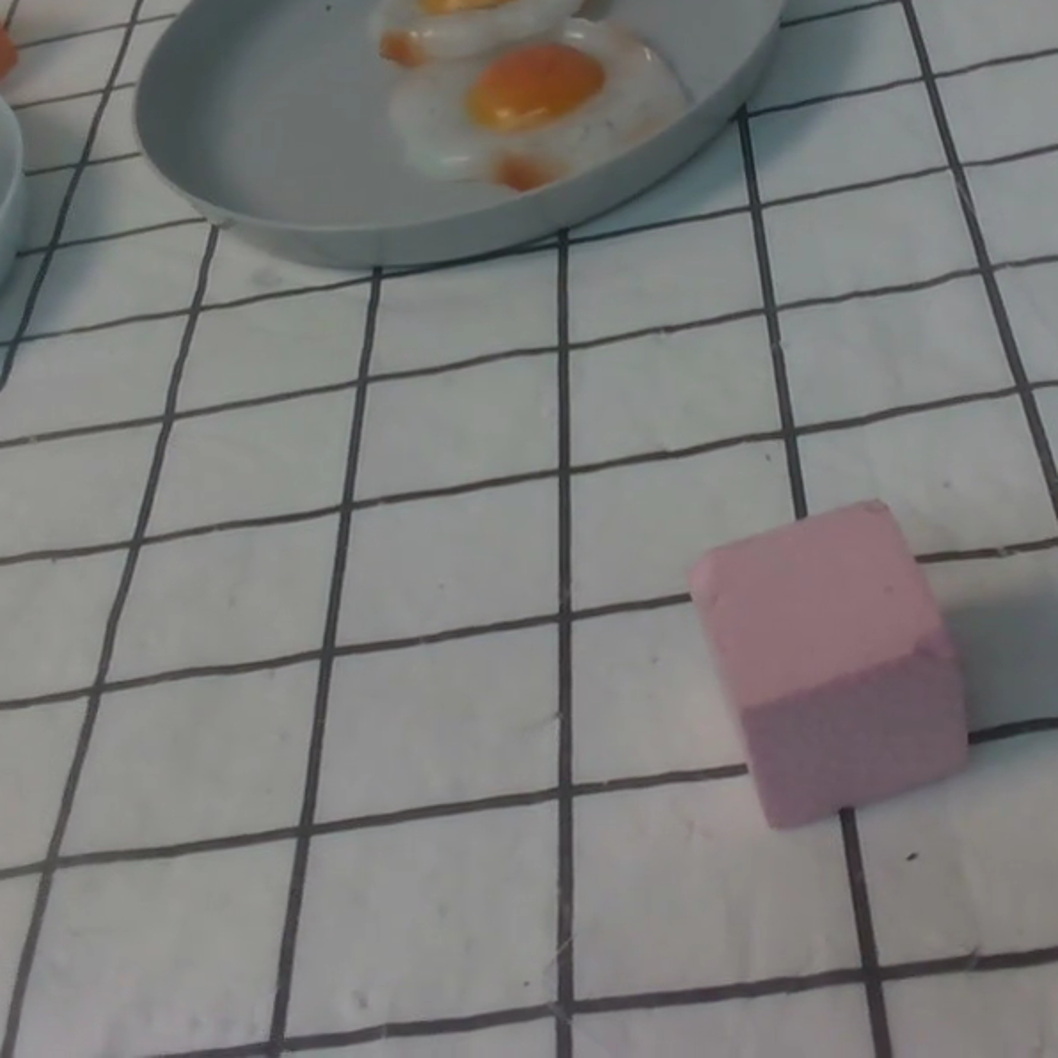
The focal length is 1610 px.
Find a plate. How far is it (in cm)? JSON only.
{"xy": [270, 146], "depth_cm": 45.4}
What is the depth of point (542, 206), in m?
0.387
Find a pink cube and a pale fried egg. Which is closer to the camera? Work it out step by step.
Pink cube: pixel (838, 670), depth ≈ 24.9 cm
Pale fried egg: pixel (524, 114), depth ≈ 42.6 cm
Depths: 24.9 < 42.6
Closer: pink cube
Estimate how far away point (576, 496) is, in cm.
33.6
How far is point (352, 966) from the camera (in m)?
0.271
